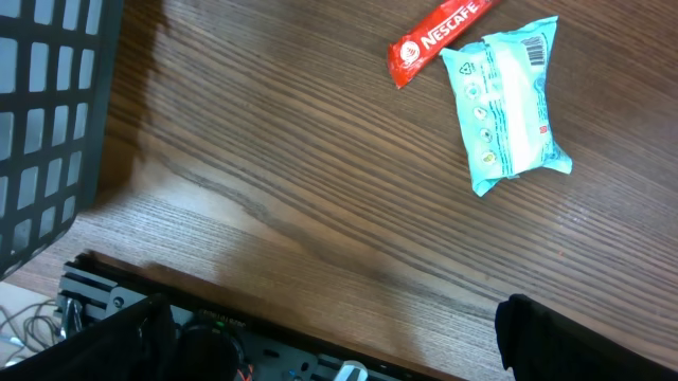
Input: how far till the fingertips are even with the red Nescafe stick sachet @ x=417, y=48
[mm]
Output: about 219 mm
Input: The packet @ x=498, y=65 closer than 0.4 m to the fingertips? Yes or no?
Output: yes
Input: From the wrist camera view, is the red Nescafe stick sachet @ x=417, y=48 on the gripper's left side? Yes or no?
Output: no
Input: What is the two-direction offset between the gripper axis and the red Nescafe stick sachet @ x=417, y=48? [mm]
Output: right 61 mm, up 54 mm
